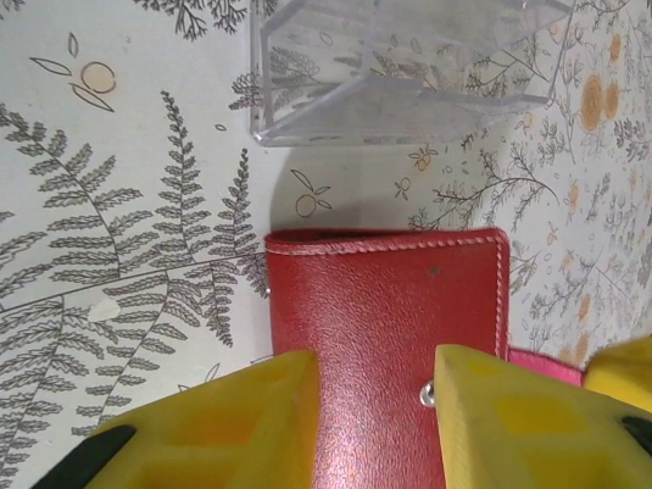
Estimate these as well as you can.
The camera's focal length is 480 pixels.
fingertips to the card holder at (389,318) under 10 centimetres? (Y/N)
Y.

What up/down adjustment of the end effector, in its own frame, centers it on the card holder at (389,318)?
2.3 centimetres down.

